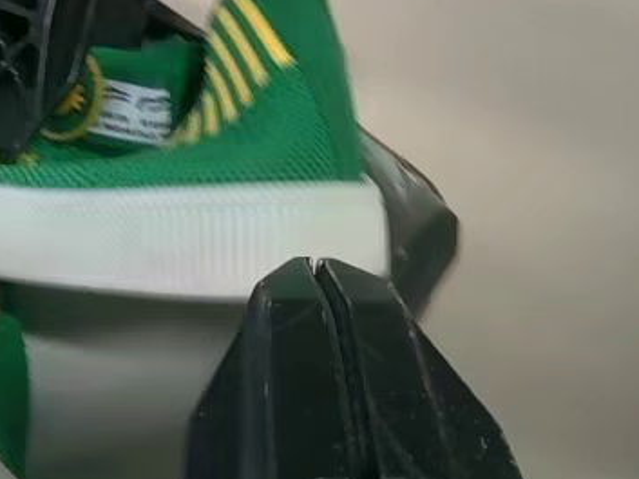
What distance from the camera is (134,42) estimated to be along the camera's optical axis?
17.5 centimetres

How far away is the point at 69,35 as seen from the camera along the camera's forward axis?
0.150 metres

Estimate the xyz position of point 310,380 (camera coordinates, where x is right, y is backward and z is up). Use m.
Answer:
(-0.001, -0.066, -0.013)

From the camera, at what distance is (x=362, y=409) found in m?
0.064

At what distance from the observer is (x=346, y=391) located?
6.6cm

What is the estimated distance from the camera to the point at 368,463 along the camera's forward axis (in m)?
0.061

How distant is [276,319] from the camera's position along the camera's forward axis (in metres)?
0.073

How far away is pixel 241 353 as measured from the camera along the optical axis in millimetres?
72

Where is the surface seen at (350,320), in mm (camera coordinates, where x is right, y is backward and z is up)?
(3, -74, -8)

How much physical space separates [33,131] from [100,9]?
3.3cm

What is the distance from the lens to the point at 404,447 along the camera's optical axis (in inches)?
2.44

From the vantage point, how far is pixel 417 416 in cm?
6.5

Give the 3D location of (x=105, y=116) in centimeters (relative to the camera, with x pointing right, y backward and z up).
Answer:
(-5.2, -17.0, 3.0)
